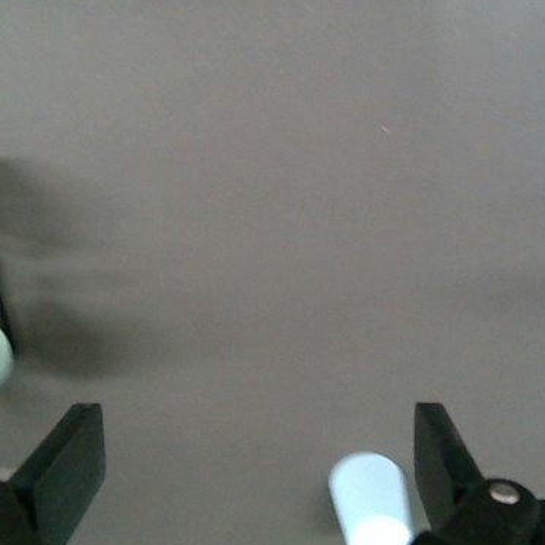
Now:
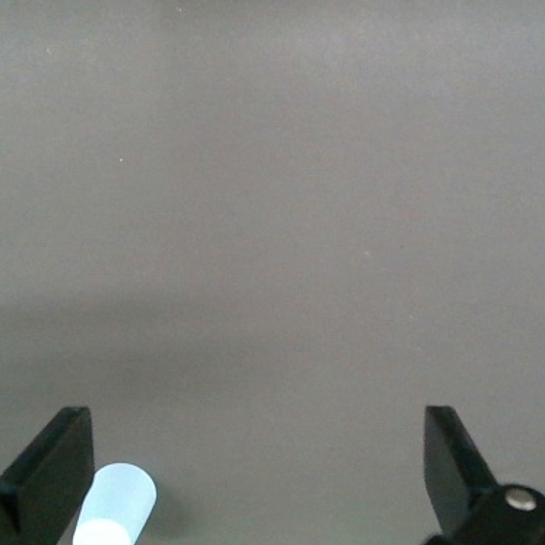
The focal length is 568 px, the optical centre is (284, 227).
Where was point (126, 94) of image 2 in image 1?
[394, 54]
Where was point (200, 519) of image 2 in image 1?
hidden
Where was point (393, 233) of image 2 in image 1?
out of view
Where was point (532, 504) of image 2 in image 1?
on the gripper
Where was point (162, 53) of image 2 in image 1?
[437, 5]
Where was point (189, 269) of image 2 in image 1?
[451, 247]
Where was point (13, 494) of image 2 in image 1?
on the gripper
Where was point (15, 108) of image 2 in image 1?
[269, 75]
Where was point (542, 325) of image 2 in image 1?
out of view
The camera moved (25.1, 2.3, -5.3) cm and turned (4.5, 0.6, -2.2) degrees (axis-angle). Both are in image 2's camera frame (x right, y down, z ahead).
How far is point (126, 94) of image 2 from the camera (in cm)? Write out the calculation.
Match in image 1: (394, 54)
Lens distortion: small
Corrected for the turn = (394, 54) rotated by (-4.5, -0.6, 2.2) degrees = (391, 106)
Parallax in x = 391 - 126 = 265 px
Pixels from centre = 391 - 284 = 107 px
Depth = (focal length * move right - pixels from centre * move ahead) / parallax = (568 * 25.1 - 107 * (-5.3)) / 265 = (14256.8 - (-567.1)) / 265 = 14823.9 / 265 = 55.9 cm
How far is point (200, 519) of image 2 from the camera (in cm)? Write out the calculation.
Match in image 1: hidden, so can't triangulate
Estimated depth ~ 64.6 cm
